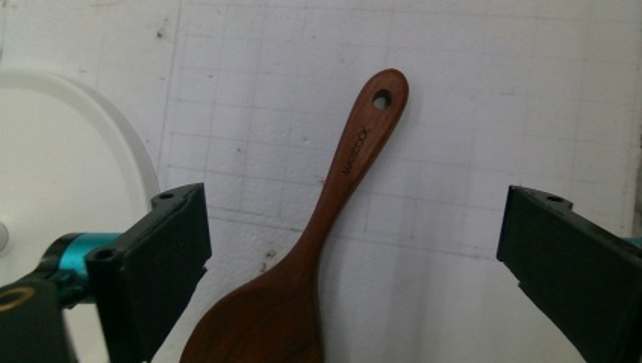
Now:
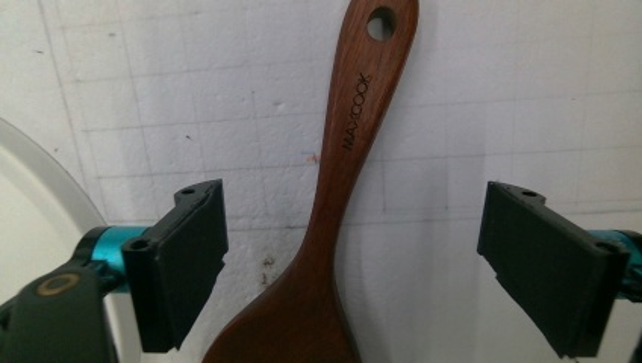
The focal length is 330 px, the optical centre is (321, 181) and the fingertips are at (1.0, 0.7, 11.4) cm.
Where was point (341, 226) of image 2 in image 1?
[329, 235]
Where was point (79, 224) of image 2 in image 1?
[146, 194]
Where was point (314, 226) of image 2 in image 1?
[310, 227]
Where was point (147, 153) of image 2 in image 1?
[207, 155]
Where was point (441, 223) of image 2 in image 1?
[405, 248]
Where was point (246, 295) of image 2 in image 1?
[246, 278]
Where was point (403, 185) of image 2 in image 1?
[383, 213]
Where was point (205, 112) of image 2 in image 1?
[255, 135]
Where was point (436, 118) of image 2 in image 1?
[414, 170]
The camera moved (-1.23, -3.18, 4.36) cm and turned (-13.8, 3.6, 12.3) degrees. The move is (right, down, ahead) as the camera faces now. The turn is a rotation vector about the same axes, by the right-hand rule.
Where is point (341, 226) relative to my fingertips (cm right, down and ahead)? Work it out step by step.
Match in image 1: (329, 235)
Lens distortion: small
Corrected for the turn = (329, 235) rotated by (13.8, -3.6, -12.3) degrees = (311, 155)
Disparity in y = 155 - 226 = -71 px
Pixels from centre = 155 - 181 = -26 px
Depth = (focal length * move down - pixels from centre * move ahead) / disparity = (330 * (-3.18) - (-26) * 4.36) / (-71) = (-1049.4 - (-113.36)) / (-71) = -936.04 / (-71) = 13.2 cm
Right of the camera = (x - centre x) * depth / focal length = (341 - 321) * 13.2 / 330 = 0.8 cm
Down from the camera = (y - centre y) * depth / focal length = (226 - 181) * 13.2 / 330 = 1.8 cm
Offset = (right, down, depth) - fingertips = (0.8, 1.8, 13.2) - (1.0, 0.7, 11.4) = (-0.2, 1.1, 1.8) cm
Between the fingers? maybe
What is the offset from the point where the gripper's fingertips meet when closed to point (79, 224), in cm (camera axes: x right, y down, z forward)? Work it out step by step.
Match in image 1: (146, 194)
Lens distortion: small
Corrected for the turn = (146, 194) rotated by (13.8, -3.6, -12.3) degrees = (116, 155)
Disparity in y = 155 - 224 = -69 px
Pixels from centre = 155 - 181 = -26 px
Depth = (focal length * move down - pixels from centre * move ahead) / disparity = (330 * (-3.18) - (-26) * 4.36) / (-69) = (-1049.4 - (-113.36)) / (-69) = -936.04 / (-69) = 13.6 cm
Right of the camera = (x - centre x) * depth / focal length = (79 - 321) * 13.6 / 330 = -10.0 cm
Down from the camera = (y - centre y) * depth / focal length = (224 - 181) * 13.6 / 330 = 1.8 cm
Offset = (right, down, depth) - fingertips = (-10.0, 1.8, 13.6) - (1.0, 0.7, 11.4) = (-11.0, 1.1, 2.2) cm
Between the fingers? no
